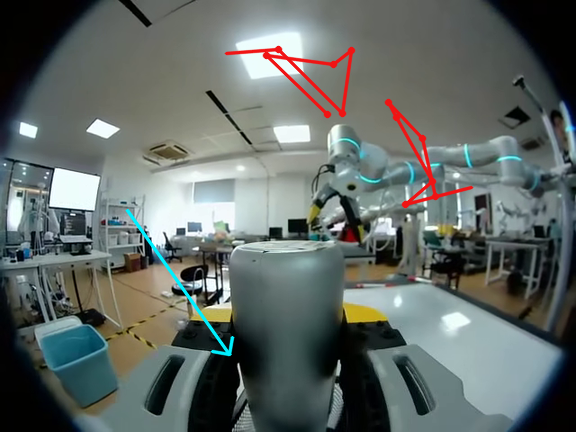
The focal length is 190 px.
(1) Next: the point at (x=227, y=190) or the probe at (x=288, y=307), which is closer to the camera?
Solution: probe at (x=288, y=307)
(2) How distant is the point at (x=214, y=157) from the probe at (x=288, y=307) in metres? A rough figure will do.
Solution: 4.6
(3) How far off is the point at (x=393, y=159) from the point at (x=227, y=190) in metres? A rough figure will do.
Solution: 4.3
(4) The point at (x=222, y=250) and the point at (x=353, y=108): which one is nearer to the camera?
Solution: point at (x=222, y=250)
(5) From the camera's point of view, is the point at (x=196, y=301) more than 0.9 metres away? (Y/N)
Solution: Y
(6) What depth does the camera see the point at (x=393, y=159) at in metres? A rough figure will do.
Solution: 3.7
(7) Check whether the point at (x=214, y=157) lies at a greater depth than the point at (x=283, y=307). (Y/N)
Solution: Y
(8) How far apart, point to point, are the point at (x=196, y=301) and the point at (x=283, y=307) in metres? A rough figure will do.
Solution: 2.6
